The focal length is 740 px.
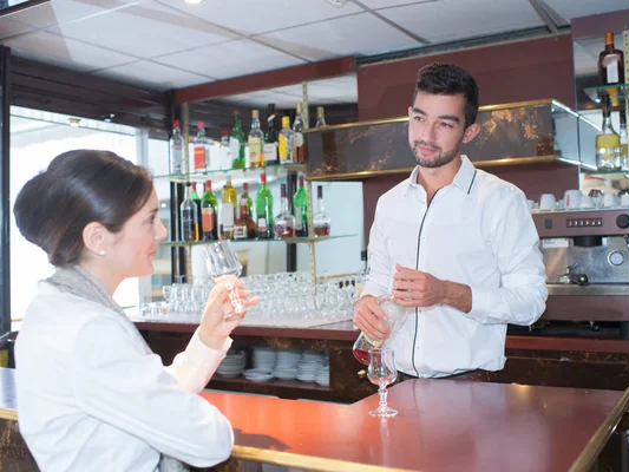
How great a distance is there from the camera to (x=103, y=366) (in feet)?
4.50

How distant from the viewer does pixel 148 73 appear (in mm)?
5034

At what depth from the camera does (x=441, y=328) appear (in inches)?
95.1

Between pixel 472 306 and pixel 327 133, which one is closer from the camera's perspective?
pixel 472 306

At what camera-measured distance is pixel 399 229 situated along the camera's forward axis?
8.43 feet

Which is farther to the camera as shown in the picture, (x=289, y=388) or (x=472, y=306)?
(x=289, y=388)

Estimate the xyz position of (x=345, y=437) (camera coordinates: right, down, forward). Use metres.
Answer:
(0.07, 0.44, 1.63)

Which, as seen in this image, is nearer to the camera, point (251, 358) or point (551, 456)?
point (551, 456)

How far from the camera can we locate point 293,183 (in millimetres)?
5067

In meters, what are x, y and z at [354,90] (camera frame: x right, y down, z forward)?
(0.27, -0.99, 5.01)

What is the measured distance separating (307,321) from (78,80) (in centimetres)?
236

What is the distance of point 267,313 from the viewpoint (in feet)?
13.9

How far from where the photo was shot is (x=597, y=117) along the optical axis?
4.02m

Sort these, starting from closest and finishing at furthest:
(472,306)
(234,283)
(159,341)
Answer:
(234,283) < (472,306) < (159,341)

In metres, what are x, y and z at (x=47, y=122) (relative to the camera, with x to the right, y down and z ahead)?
(-1.84, -0.79, 5.11)

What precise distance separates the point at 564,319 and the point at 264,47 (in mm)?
2426

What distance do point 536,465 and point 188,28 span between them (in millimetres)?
3252

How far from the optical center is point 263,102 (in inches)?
214

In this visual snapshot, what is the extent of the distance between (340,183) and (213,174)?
3.11 feet

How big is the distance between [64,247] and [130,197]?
0.56 ft

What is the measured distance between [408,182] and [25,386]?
153 centimetres

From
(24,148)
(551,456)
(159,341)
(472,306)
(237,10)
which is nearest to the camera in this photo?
(551,456)

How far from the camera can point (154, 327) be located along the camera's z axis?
4.33 m
